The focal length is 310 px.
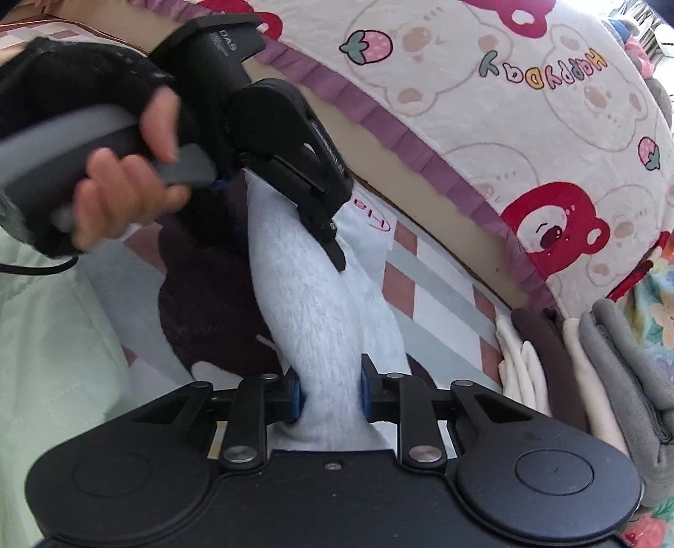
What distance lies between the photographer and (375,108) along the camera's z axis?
412 millimetres

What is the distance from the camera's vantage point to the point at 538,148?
373 millimetres

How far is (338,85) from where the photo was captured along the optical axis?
40.1 centimetres

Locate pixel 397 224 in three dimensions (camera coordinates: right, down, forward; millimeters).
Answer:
(103, -104, 480)

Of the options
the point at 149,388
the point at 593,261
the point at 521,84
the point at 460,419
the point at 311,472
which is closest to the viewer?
the point at 311,472

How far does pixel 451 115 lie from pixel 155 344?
1.540ft

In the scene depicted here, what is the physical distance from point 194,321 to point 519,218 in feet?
1.653

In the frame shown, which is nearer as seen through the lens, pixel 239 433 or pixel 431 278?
pixel 239 433

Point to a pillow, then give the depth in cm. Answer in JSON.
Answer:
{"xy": [485, 106], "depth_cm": 36.3}

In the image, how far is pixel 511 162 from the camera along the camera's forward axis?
15.83 inches

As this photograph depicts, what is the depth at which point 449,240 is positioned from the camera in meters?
0.522

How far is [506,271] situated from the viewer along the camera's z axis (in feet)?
1.729

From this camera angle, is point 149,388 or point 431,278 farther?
point 431,278

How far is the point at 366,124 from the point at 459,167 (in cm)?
16.1

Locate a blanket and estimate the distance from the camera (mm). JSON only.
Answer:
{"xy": [438, 274], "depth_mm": 464}

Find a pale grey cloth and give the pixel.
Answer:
(312, 304)

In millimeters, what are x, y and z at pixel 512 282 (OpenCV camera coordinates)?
(353, -13, 537)

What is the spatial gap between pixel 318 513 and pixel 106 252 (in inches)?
9.47

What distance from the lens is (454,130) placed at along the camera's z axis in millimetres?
401

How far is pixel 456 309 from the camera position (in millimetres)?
440
